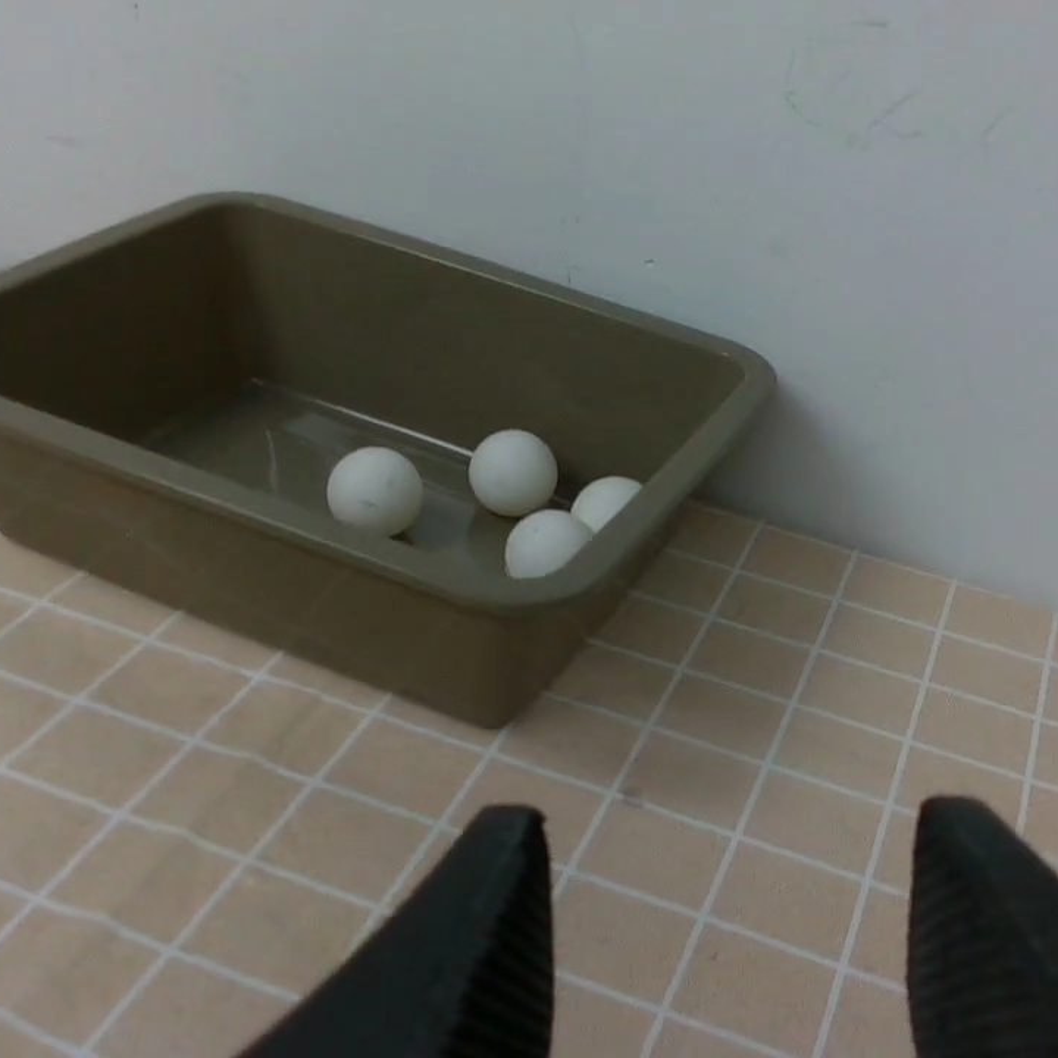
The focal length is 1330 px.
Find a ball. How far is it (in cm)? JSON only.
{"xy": [509, 468], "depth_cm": 59.2}
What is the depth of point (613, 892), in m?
0.44
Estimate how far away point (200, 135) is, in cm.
65.5
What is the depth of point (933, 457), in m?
0.60
